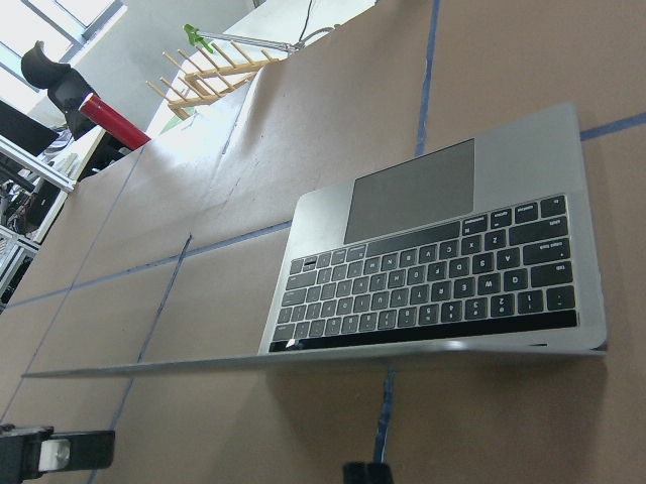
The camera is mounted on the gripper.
Query: Let me know how far beyond the surface at (x=272, y=157) the surface at (x=91, y=98) sits along the viewing direction. [m] Tell me briefly.
Result: Roughly 0.654 meters farther from the camera.
Query: depth of the surface at (x=499, y=434)
[m] Tell me briefly.
Result: Around 0.292 meters.
Query: With the surface at (x=467, y=149) as zero, what's the depth of the surface at (x=331, y=197)? [m] Tell me briefly.
Result: Something like 0.098 meters.
Query: Judging from the image, how far is the surface at (x=331, y=197) from the surface at (x=467, y=149)? [m] Answer in a sentence.
Result: I get 0.162 meters.
Query: Need depth of the surface at (x=612, y=42) from the camera. [m] Answer in a sentence.
Result: It's about 0.398 meters away.
Query: Checking: how far is the surface at (x=338, y=416) from my camera right now? [m] Tell me briefly.
Result: Somewhere near 0.375 meters.
Query: distance from the surface at (x=338, y=416) to the surface at (x=499, y=434)? [m] Tell me briefly.
Result: Around 0.130 meters.
Query: how far apart the surface at (x=612, y=42) and the surface at (x=272, y=157)
[m] Answer in a sentence.
Result: That's roughly 0.438 meters.
